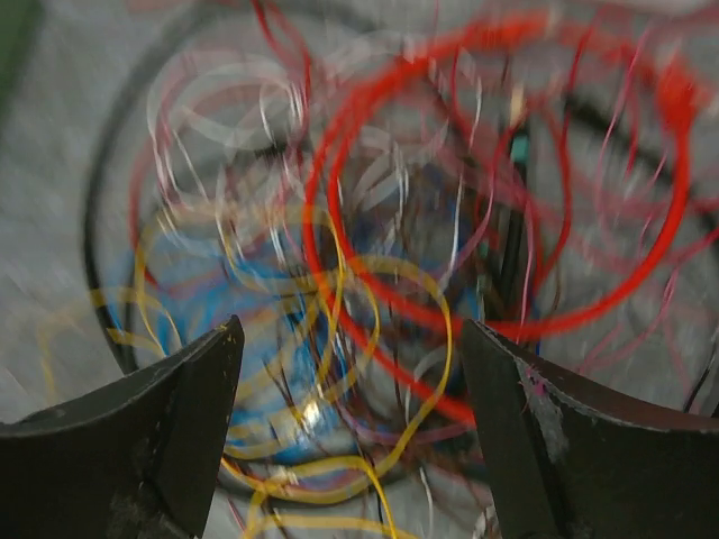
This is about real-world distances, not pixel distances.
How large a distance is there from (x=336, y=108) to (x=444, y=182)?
0.086m

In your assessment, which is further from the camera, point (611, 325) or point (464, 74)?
point (464, 74)

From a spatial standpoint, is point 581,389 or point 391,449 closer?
point 581,389

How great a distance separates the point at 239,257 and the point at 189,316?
0.052 meters

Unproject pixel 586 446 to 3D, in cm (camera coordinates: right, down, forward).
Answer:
(3.6, 2.8, 6.9)

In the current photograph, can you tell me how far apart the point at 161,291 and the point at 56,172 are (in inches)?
5.62

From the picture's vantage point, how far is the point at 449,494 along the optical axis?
22.6cm

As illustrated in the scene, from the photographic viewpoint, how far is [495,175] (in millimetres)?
246

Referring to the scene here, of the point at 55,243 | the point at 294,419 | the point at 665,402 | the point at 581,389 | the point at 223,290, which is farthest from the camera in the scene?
the point at 55,243

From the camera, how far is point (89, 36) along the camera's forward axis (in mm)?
353

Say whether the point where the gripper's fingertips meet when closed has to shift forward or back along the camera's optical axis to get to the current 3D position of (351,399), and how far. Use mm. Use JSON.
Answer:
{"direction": "forward", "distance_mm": 96}

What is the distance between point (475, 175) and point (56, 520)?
0.235 metres

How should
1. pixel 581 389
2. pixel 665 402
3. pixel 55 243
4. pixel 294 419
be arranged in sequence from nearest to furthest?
pixel 581 389 → pixel 665 402 → pixel 294 419 → pixel 55 243

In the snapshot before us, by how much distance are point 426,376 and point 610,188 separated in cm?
14.1

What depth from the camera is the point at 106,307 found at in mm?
305

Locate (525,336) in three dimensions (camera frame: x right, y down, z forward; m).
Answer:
(0.085, 0.033, 0.223)

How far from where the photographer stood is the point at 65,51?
0.357 meters

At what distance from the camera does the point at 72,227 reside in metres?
0.325

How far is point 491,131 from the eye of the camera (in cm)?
25.2

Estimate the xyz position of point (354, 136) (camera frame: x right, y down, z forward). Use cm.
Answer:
(-0.2, -8.3, 27.1)

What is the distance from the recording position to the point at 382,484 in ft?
0.767

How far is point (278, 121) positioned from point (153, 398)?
9.43 inches

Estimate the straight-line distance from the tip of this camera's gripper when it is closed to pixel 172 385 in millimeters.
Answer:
68

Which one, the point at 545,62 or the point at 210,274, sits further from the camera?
the point at 210,274

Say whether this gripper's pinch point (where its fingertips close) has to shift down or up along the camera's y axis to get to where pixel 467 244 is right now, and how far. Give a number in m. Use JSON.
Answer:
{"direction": "up", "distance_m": 0.035}

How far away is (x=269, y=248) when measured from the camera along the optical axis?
0.897ft

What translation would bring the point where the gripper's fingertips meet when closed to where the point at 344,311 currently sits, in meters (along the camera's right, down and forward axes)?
(-0.006, 0.003, 0.104)
